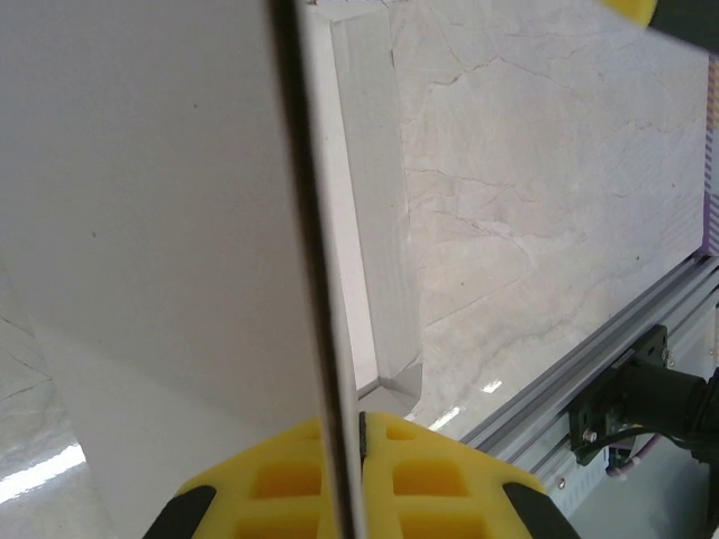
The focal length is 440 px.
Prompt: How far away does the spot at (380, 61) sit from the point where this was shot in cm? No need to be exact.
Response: 23 cm

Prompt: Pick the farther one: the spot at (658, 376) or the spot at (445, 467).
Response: the spot at (658, 376)

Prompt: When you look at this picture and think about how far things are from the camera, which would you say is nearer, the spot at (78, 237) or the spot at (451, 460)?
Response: the spot at (451, 460)

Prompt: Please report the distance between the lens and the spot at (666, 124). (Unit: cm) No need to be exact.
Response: 46 cm

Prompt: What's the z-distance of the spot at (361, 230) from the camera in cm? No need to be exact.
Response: 24 cm

